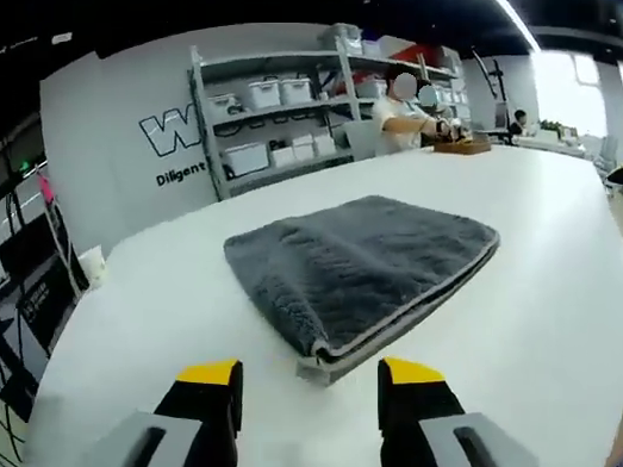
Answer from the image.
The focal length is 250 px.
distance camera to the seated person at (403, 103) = 1.53 m.
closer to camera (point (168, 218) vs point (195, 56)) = Point (195, 56).
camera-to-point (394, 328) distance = 0.20 m.
